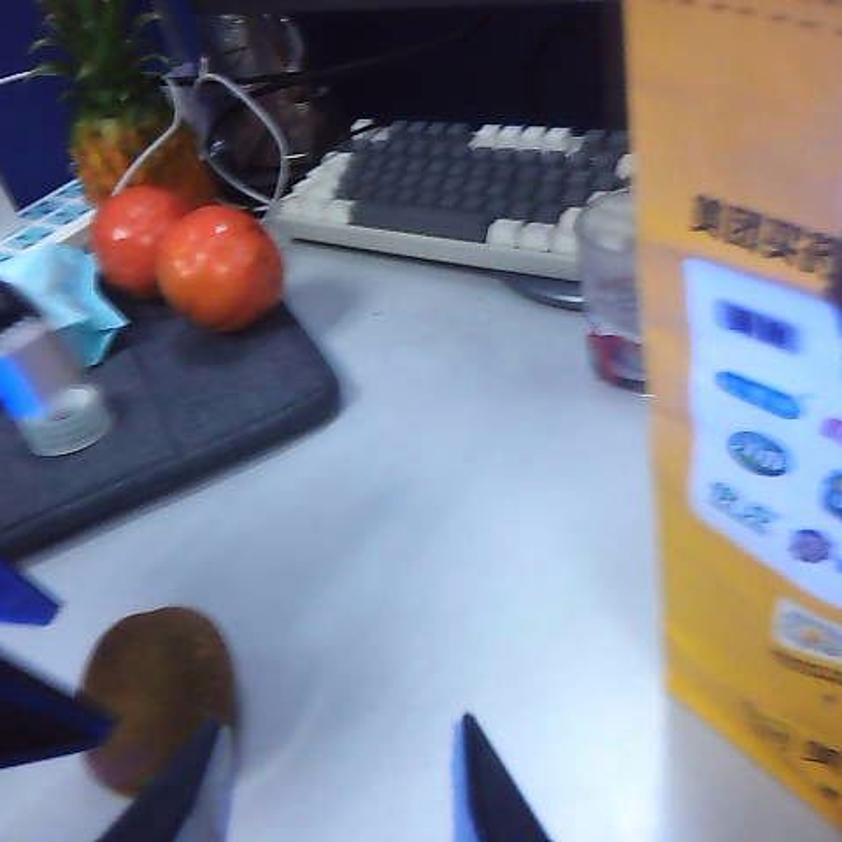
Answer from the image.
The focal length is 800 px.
Input: How far the fingers are from the kiwifruit at pixel [164, 693], in m?
Output: 0.22
Input: Say whether the bag at pixel [811, 441] is less than 0.1 m from the pincer tips. True or false?
Output: false
